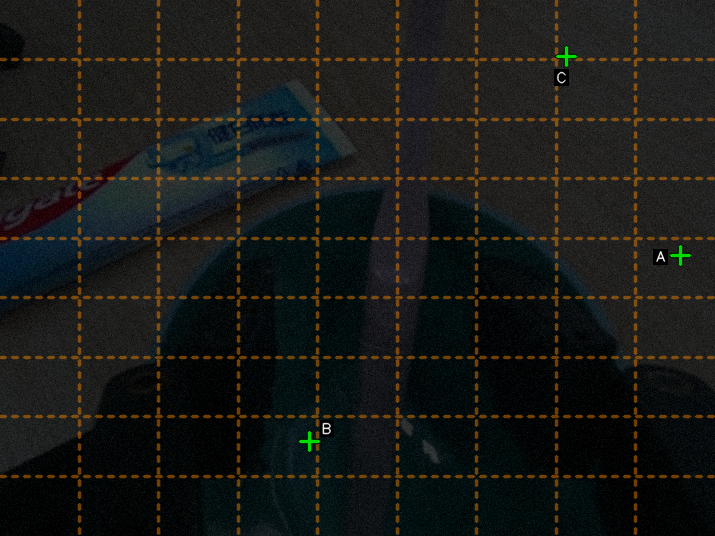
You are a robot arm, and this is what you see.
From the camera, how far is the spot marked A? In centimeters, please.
20.4

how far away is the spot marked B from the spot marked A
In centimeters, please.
16.6

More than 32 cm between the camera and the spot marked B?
No.

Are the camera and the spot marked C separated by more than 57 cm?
No.

